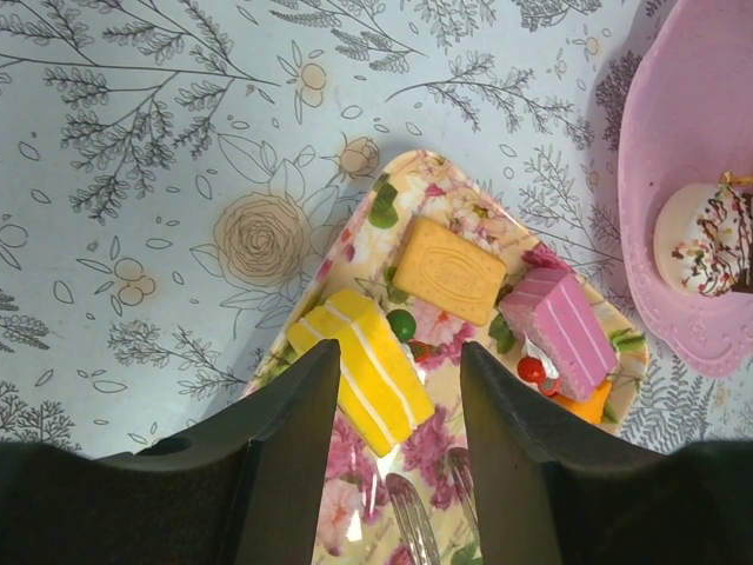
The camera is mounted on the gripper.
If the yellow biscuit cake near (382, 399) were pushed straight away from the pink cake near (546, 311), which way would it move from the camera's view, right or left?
Left
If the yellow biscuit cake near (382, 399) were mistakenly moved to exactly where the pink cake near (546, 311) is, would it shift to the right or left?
Right
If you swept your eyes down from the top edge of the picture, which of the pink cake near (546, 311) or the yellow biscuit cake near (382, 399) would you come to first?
The pink cake
